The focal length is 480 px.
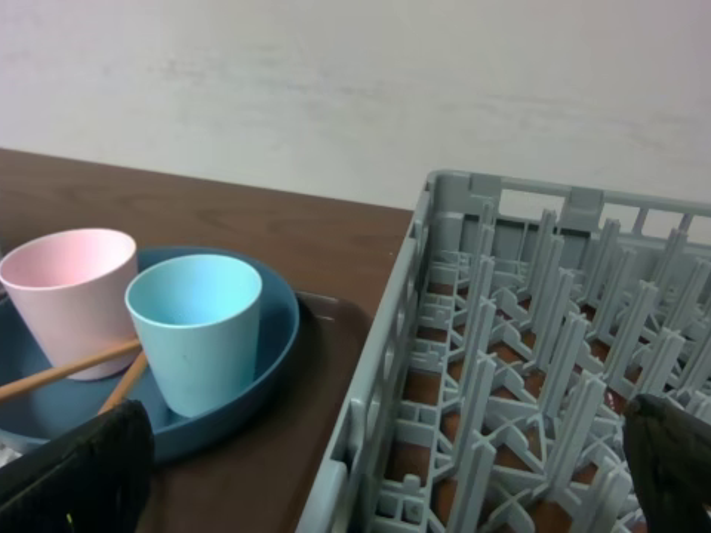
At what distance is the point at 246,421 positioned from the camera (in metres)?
0.297

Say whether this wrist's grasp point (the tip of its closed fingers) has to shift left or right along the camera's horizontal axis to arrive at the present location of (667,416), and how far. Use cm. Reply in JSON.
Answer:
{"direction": "right", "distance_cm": 5.2}

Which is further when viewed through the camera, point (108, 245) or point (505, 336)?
point (505, 336)

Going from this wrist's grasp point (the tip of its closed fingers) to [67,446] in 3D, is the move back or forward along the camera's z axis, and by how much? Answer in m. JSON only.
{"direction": "back", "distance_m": 0.019}

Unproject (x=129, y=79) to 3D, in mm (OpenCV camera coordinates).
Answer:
(-293, -244, 634)

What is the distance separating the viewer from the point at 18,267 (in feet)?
1.003

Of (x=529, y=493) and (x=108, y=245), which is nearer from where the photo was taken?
(x=529, y=493)

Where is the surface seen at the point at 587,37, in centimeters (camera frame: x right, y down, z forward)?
(23.5, -23.2, 47.1)

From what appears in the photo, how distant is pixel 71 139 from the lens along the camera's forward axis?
70.5 centimetres

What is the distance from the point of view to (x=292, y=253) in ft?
1.668

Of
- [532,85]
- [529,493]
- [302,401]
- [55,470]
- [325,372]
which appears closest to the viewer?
[55,470]

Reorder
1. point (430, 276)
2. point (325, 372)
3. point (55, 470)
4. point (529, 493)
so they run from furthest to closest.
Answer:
1. point (430, 276)
2. point (325, 372)
3. point (529, 493)
4. point (55, 470)

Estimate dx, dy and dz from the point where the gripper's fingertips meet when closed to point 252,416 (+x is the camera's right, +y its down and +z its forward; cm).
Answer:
(-6.7, 5.8, 20.4)

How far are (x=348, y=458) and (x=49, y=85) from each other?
712 mm

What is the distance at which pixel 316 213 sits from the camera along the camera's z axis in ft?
1.953

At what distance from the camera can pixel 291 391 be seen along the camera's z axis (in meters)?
0.337

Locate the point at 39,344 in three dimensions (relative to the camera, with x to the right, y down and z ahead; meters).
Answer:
(-0.200, 0.049, 0.312)

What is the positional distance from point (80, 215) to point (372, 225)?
335 mm

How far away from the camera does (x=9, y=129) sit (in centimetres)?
72.7

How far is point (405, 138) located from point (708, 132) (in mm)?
322

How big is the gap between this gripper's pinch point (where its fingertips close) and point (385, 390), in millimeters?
155

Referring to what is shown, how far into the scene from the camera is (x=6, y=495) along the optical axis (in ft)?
0.207

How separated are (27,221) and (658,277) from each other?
0.645 metres

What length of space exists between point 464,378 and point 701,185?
0.388 m

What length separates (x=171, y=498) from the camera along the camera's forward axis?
0.870 feet

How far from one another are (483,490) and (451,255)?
286 millimetres

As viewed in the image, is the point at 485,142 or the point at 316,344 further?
the point at 485,142
